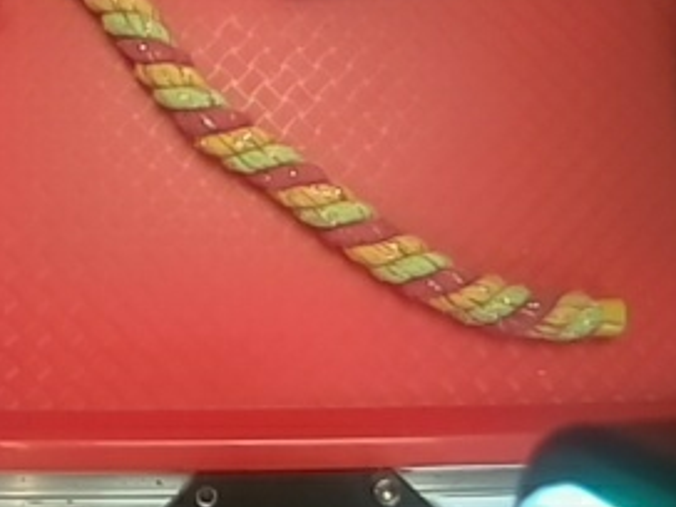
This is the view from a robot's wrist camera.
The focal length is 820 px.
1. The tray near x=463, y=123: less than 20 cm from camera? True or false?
False.
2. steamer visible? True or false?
False.
